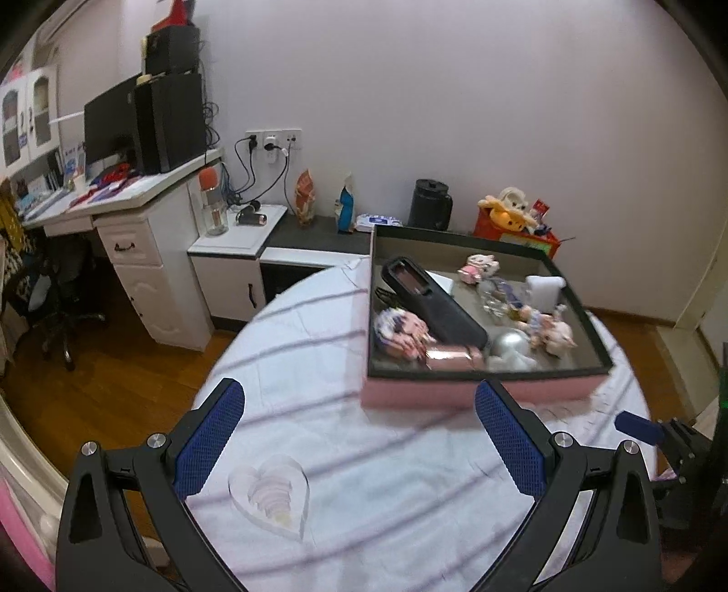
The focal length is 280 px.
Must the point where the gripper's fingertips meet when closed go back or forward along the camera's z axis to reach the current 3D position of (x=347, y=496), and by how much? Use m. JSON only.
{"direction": "forward", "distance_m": 0.047}

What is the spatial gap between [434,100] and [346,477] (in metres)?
1.164

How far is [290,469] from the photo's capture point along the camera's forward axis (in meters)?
0.191

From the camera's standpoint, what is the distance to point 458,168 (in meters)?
1.023

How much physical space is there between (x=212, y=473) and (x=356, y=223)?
1056mm

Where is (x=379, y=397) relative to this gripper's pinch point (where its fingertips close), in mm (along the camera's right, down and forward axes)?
(19, 49, 100)

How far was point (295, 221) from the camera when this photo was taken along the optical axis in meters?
1.155

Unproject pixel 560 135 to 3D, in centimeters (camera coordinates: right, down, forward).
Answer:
(89.4, -71.8, 82.6)

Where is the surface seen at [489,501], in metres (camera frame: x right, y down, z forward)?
(0.112, 0.170, 0.171)

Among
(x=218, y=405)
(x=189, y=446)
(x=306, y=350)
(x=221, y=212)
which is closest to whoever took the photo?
(x=189, y=446)

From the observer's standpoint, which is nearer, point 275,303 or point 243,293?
point 275,303

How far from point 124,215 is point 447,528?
1049mm

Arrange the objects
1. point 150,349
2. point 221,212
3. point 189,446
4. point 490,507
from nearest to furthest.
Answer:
point 189,446
point 490,507
point 221,212
point 150,349

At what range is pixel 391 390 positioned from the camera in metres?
0.223

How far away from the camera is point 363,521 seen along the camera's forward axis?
163mm

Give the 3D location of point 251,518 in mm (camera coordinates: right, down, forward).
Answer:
(-80, 167, 154)

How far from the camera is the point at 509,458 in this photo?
0.074 meters

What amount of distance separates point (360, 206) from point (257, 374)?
104.8 centimetres

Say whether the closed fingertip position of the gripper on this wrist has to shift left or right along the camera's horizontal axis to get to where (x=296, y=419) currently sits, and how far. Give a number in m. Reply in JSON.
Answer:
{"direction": "left", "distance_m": 0.052}

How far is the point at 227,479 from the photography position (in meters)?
0.175

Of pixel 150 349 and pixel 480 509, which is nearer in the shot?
pixel 480 509

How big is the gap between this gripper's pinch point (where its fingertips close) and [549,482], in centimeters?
9.7

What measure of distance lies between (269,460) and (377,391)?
10.9 cm

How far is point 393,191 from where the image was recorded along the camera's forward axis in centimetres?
112.5

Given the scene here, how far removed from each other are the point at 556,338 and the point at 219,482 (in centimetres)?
37.0

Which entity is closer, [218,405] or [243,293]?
[218,405]

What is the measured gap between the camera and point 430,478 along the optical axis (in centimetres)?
19.1
